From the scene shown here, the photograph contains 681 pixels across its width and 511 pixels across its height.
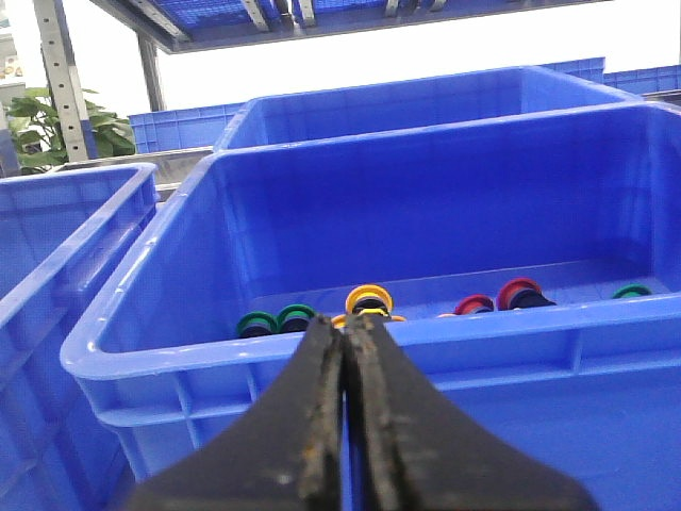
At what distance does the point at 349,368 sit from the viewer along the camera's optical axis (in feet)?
0.343

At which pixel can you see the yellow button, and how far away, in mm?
(368, 299), 417 mm

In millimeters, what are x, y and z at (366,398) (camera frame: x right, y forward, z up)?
(4, 82, -26)

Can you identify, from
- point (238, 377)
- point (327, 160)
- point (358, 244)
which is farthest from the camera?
point (358, 244)

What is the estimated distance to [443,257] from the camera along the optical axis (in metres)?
0.540

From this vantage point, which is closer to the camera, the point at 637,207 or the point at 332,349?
the point at 332,349

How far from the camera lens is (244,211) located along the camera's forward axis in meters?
0.513

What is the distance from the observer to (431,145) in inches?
19.40

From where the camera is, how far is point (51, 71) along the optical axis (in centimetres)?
130.4

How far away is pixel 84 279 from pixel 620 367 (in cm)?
29.8

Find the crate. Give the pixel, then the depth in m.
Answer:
(426, 202), 0.516 m

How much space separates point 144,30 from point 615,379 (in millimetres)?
1854

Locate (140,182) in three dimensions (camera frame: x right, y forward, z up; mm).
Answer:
(-169, 442, 42)

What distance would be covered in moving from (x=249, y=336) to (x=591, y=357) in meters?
0.295

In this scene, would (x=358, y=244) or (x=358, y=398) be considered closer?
(x=358, y=398)

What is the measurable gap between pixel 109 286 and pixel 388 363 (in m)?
0.222

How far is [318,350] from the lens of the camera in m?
0.099

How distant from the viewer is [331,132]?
32.19 inches

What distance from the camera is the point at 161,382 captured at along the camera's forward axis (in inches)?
8.39
